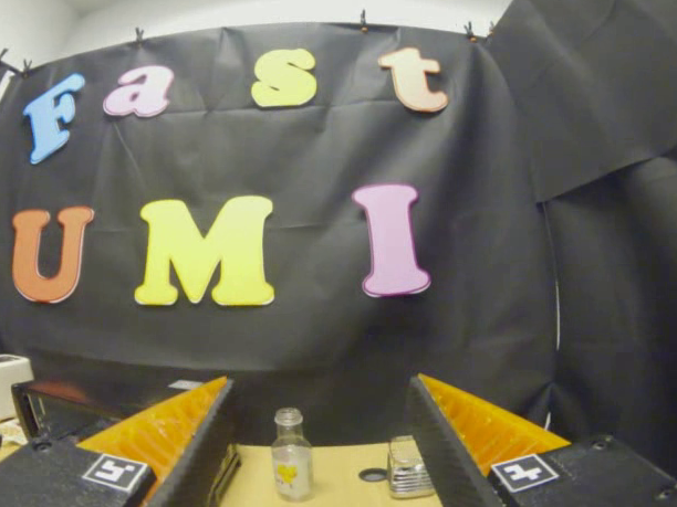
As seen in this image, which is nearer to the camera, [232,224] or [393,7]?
[232,224]

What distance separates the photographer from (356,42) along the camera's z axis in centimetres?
100.3

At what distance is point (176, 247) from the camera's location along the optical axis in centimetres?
82.8

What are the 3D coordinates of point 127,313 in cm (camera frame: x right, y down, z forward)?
(-53.3, 17.8, 78.0)

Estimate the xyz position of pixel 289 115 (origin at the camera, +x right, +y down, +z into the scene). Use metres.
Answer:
(-0.134, -0.439, 0.922)

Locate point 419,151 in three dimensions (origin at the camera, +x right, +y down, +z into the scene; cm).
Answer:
(22.0, -30.6, 89.8)

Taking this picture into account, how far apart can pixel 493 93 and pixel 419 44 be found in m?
0.330

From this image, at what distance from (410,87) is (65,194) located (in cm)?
110.8

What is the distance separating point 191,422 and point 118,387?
0.876m

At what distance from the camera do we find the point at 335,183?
0.878m

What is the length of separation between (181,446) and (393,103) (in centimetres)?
103.4

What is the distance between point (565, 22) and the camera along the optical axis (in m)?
0.583

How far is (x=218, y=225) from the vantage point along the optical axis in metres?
0.849

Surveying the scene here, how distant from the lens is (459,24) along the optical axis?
106.1 centimetres

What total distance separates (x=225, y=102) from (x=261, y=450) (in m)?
1.042

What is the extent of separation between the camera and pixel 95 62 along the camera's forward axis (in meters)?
0.908

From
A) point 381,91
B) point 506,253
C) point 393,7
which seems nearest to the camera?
point 506,253

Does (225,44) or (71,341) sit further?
(225,44)

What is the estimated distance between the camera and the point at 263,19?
1012 mm

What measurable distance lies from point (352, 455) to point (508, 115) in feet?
3.561

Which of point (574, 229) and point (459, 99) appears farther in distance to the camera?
point (459, 99)

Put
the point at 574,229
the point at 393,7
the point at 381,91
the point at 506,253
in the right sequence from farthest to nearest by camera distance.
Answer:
the point at 393,7
the point at 381,91
the point at 506,253
the point at 574,229

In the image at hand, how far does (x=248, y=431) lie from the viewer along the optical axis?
0.746 metres
